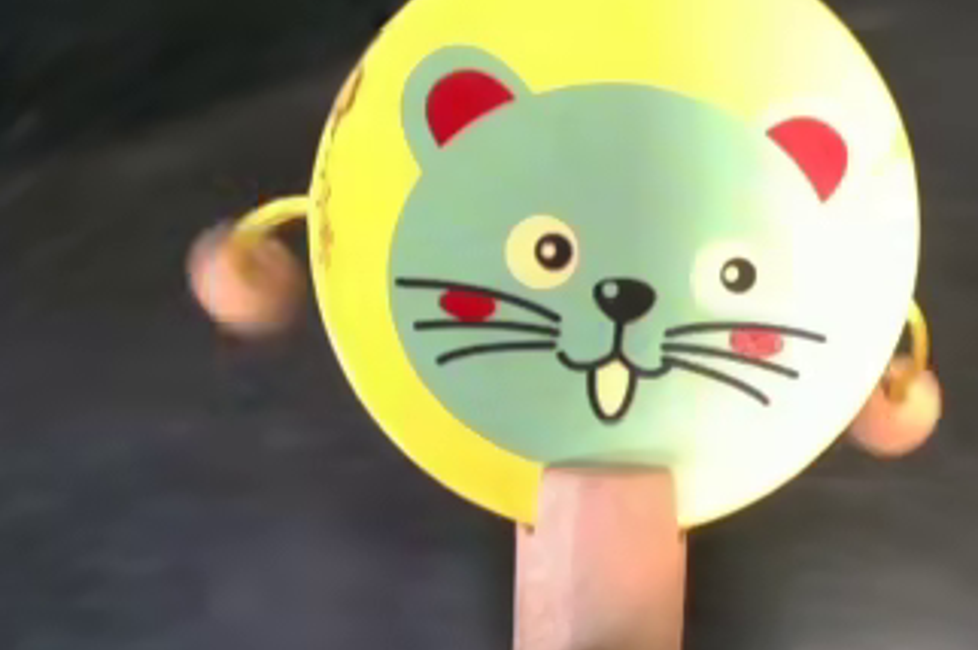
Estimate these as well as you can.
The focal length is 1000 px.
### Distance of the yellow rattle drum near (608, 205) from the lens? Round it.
~9 centimeters

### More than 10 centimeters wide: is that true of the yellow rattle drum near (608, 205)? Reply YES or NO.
NO

